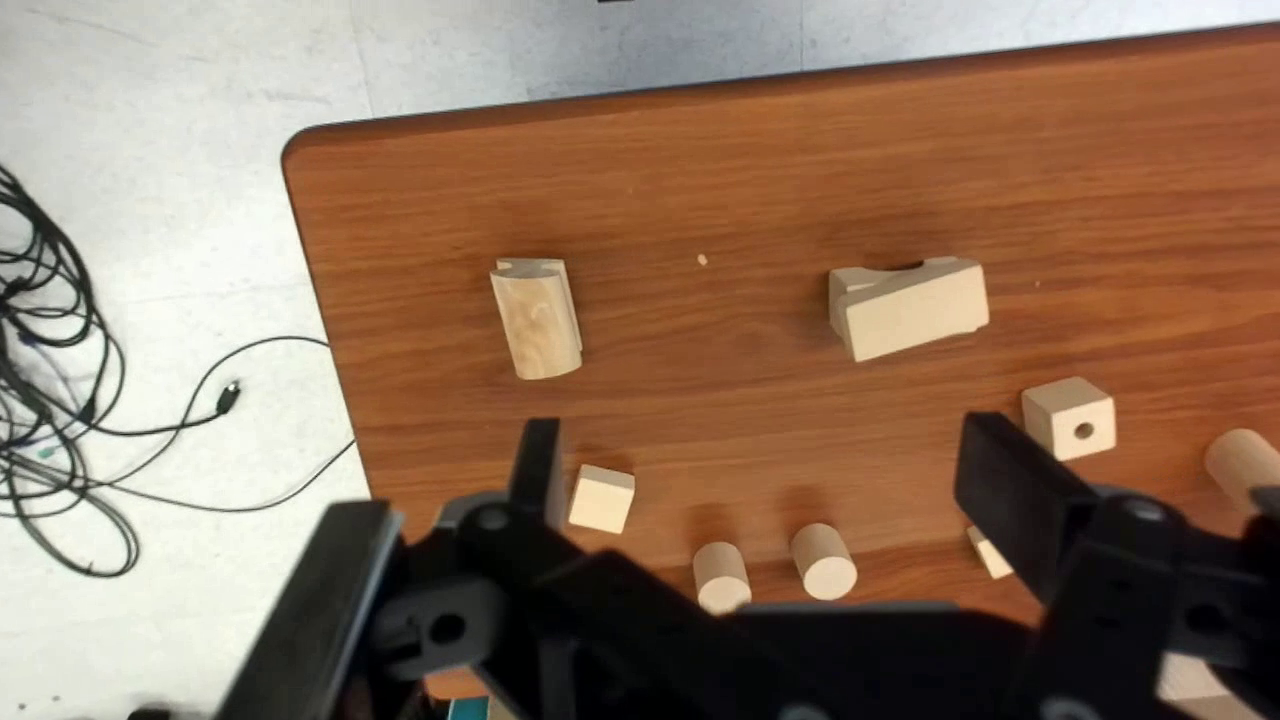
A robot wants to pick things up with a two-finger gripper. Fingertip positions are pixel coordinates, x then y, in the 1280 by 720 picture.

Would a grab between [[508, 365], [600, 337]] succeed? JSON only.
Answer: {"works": true}

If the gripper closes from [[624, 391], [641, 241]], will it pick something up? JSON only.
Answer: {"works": false, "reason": "misses"}

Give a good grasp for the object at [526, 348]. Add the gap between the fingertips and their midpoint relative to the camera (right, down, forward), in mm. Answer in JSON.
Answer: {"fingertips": [[488, 319], [594, 298]], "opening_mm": 53, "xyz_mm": [-48, -25, 356]}

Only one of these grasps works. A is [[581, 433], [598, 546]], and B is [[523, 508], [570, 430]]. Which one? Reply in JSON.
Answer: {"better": "A", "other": "misses"}

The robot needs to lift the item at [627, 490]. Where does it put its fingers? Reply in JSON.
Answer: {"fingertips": [[559, 489], [652, 493]]}

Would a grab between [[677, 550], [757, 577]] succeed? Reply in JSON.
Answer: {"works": true}

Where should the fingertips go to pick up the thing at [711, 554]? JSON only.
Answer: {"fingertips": [[689, 544], [752, 573]]}

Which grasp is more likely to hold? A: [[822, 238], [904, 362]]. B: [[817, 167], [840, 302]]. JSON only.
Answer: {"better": "A", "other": "finger_hits_object"}

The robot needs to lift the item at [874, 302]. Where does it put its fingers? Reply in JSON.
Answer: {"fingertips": [[889, 362], [890, 225]]}

